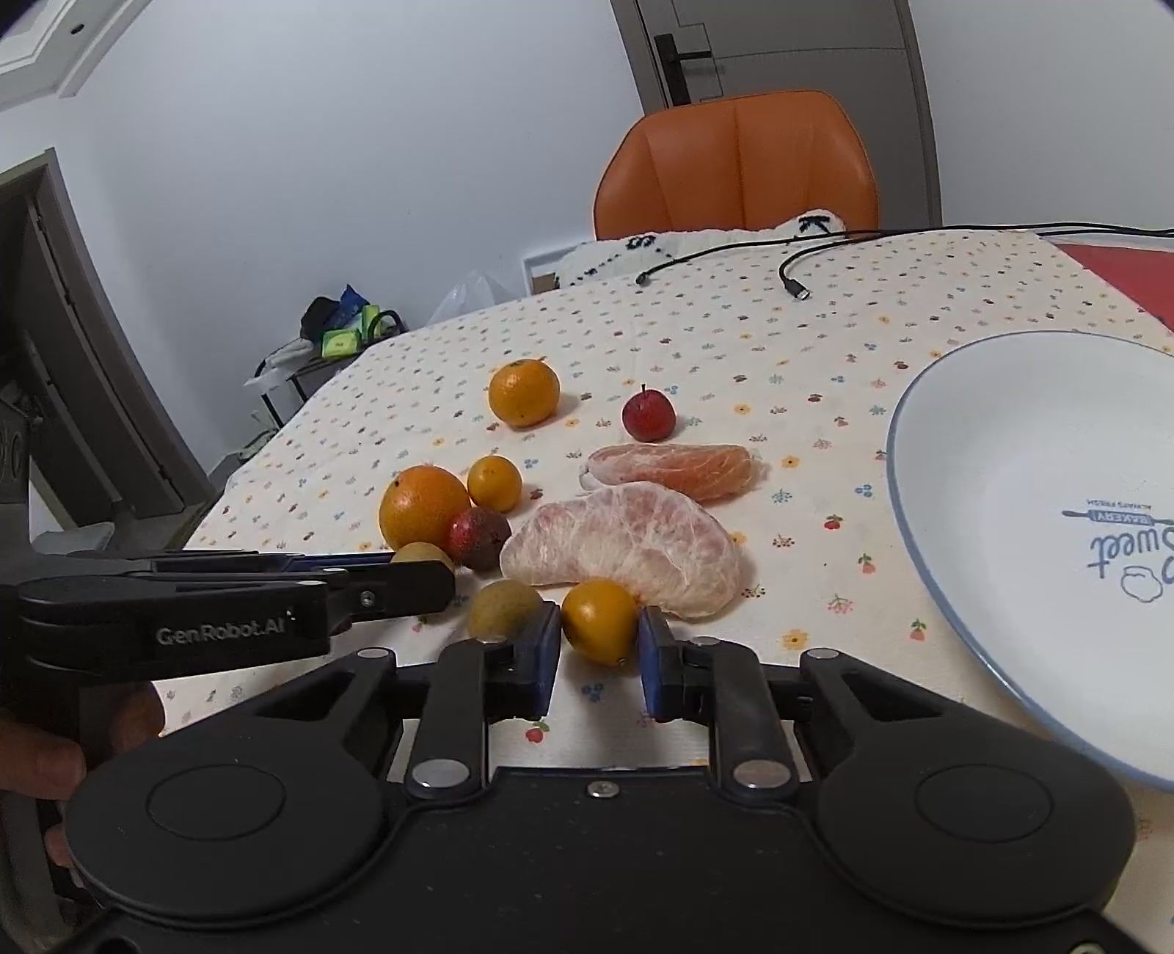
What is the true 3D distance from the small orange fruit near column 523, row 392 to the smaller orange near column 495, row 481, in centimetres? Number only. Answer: 7.1
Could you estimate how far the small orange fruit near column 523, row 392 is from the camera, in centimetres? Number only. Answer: 28.9
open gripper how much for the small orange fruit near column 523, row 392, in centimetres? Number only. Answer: 3.9
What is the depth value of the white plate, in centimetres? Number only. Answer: 16.9
